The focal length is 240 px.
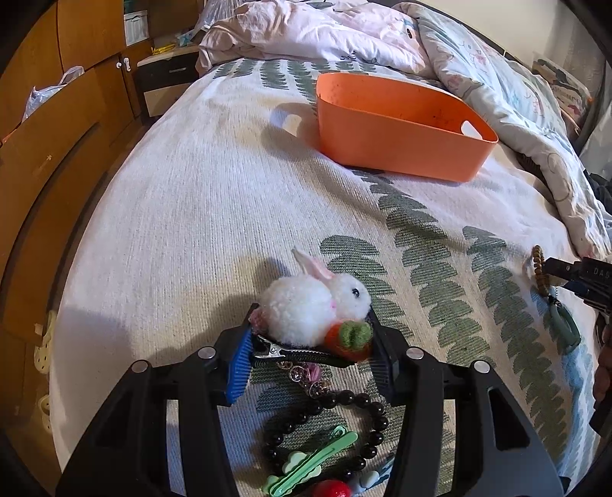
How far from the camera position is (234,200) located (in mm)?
174

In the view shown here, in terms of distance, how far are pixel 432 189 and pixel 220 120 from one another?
0.254m

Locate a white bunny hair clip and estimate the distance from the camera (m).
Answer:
[306, 305], 0.094 m

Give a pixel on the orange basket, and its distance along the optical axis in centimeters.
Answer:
(402, 141), 18.0 centimeters

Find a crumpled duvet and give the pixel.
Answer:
(497, 77)

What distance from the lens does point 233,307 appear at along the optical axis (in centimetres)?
13.0

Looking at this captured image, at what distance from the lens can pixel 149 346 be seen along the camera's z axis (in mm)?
106

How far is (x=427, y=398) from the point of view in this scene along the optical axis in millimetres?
51

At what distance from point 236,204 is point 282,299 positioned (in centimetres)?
10.4

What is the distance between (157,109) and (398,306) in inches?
57.37

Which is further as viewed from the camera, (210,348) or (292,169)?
(292,169)

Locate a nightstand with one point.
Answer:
[165, 79]

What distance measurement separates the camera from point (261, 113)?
0.827 ft

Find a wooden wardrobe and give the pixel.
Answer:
(46, 114)

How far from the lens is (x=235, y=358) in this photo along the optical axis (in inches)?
2.91

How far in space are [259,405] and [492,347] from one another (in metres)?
0.170

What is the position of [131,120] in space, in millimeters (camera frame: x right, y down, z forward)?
(-982, -726, 902)

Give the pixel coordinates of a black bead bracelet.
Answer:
[367,401]

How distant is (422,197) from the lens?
20.4 centimetres

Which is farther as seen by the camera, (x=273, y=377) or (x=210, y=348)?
(x=273, y=377)

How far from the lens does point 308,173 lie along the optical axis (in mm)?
203

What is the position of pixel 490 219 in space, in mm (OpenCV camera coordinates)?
(191, -31, 191)

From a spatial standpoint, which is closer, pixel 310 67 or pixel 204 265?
pixel 204 265
